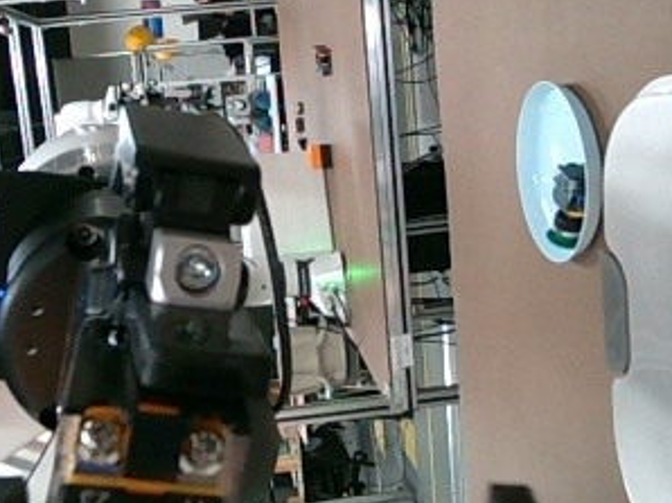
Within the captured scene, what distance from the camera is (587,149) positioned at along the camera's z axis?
786 millimetres

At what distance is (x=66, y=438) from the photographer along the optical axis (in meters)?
0.159

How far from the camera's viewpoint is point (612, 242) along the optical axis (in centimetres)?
44.5

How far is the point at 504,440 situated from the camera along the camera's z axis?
1.237 meters

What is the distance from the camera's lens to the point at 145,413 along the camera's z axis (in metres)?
0.161

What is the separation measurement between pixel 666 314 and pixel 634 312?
0.034m

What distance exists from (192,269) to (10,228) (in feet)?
0.381

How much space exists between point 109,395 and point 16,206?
0.127 metres

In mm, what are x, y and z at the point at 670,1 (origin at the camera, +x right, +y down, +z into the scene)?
(255, -191, 655)

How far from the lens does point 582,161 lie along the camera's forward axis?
80.0 cm

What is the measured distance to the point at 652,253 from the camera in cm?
40.5

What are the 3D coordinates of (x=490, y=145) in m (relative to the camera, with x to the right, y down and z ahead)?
(0.202, -0.140, 1.140)

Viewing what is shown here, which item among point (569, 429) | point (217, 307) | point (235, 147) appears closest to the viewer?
point (217, 307)

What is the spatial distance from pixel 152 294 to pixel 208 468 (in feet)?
0.114

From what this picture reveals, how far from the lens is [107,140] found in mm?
321

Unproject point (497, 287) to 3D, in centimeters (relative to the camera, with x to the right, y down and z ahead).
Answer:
(21.5, 4.7, 118.0)

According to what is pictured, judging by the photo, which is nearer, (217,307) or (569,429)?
(217,307)

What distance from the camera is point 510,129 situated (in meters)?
1.049

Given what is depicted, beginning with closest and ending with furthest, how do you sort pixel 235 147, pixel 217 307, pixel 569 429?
pixel 217 307 → pixel 235 147 → pixel 569 429

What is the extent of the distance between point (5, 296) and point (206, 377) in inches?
4.77

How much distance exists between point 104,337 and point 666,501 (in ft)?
1.125

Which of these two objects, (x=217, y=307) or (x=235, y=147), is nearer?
(x=217, y=307)
